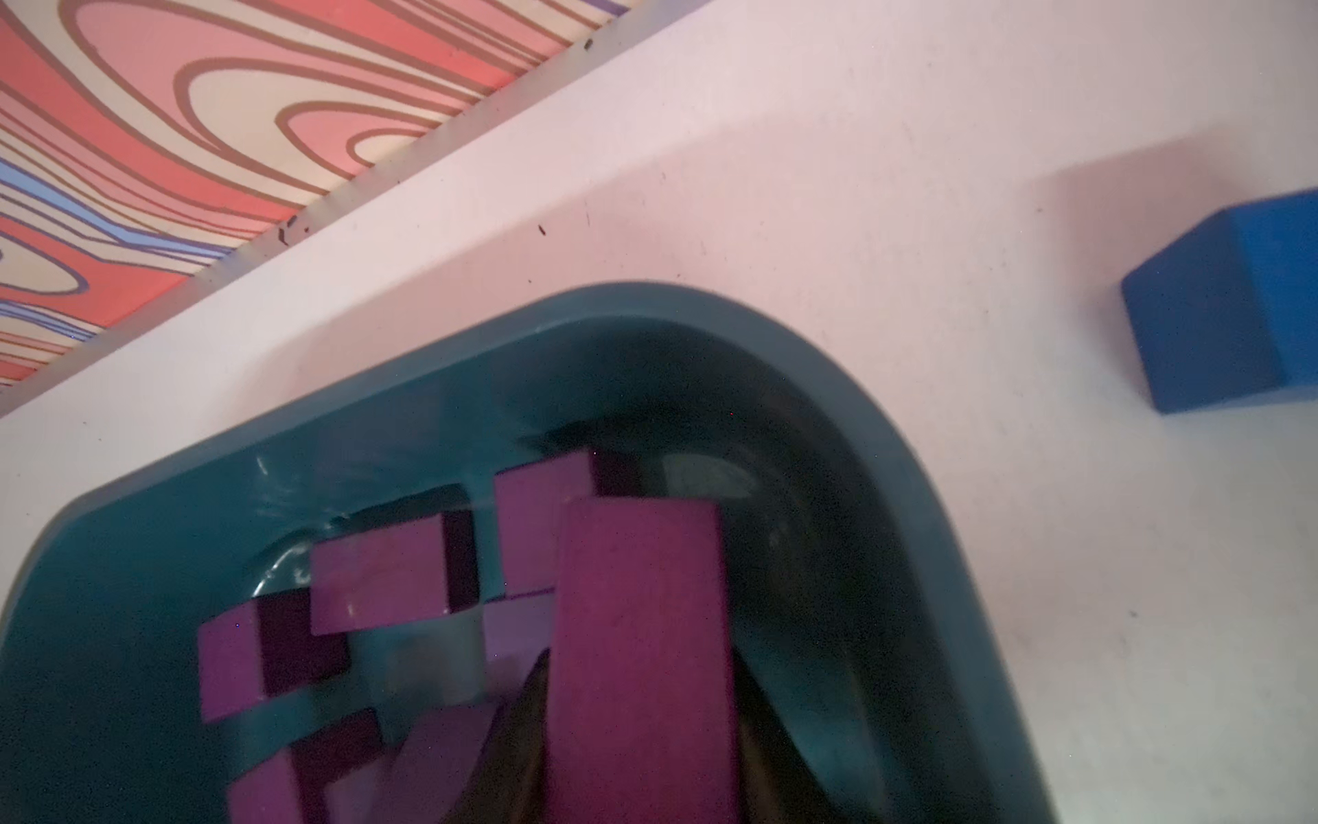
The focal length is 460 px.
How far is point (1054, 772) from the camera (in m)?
0.097
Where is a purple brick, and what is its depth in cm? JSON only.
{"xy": [263, 656], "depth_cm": 14.9}
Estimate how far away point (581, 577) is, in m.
0.087
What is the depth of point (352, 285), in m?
0.204
